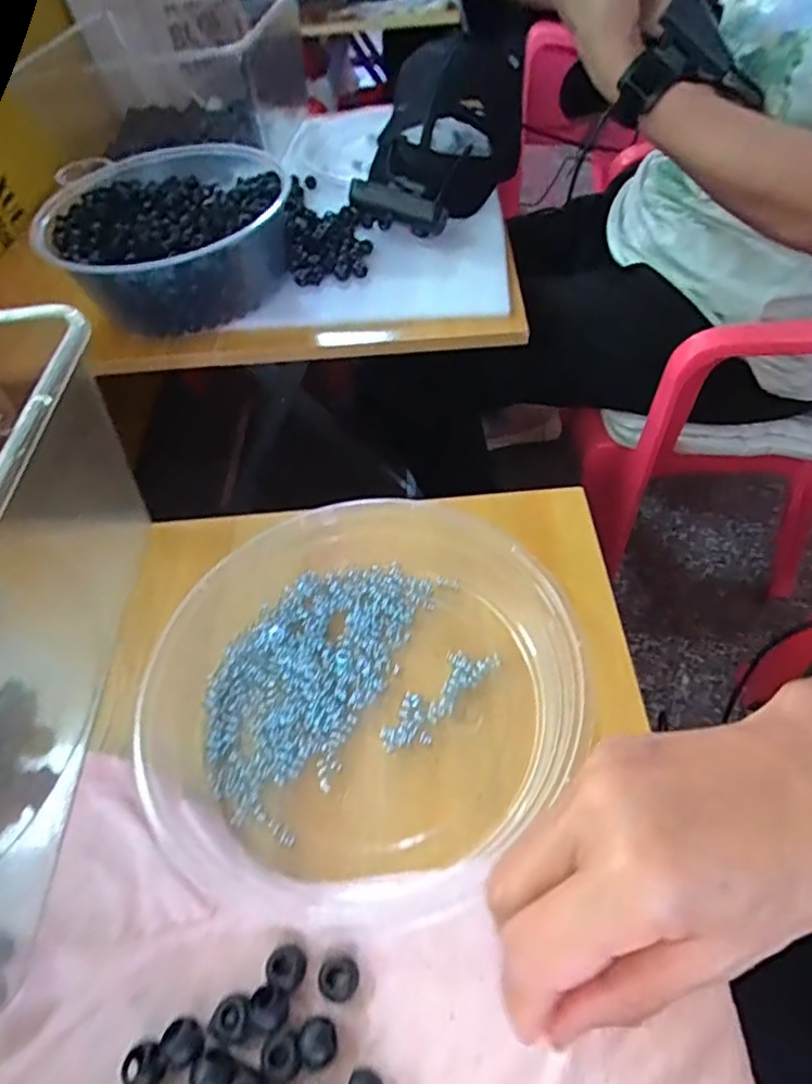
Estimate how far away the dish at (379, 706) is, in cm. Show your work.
Edges: (133, 717), (589, 717)
Actual size ≈ 22.3 cm
Apparent size = 589 − 133 = 456 px
Focal length ≈ 630 px
Distance = focal length × actual size / apparent size = 630 × 22.3 / 456 = 30.8 cm
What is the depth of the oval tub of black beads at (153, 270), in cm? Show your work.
Edges: (31, 241), (287, 241)
Actual size ≈ 25.1 cm
Apparent size = 287 − 31 = 256 px
Distance = focal length × actual size / apparent size = 630 × 25.1 / 256 = 61.8 cm
